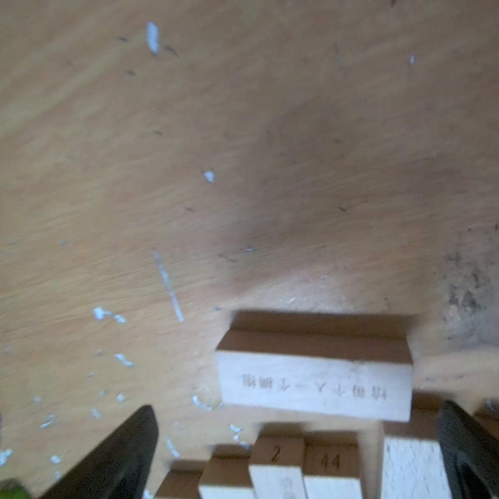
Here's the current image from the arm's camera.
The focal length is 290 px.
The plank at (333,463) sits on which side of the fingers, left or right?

For the plank at (333,463), it's right.

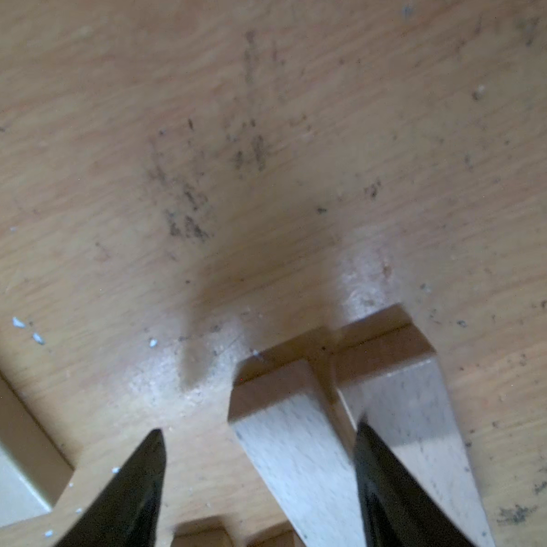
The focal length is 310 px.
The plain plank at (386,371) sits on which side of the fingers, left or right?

For the plain plank at (386,371), it's right.

